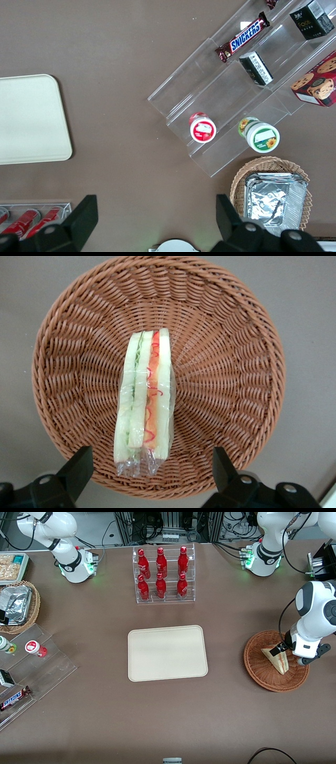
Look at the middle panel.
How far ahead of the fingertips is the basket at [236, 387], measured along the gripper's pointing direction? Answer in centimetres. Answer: around 11.9 cm
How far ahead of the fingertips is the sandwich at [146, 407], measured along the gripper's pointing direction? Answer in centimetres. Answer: around 3.0 cm
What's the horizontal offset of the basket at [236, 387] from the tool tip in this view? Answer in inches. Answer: 4.1 in to the right
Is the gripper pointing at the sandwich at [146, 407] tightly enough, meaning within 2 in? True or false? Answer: true
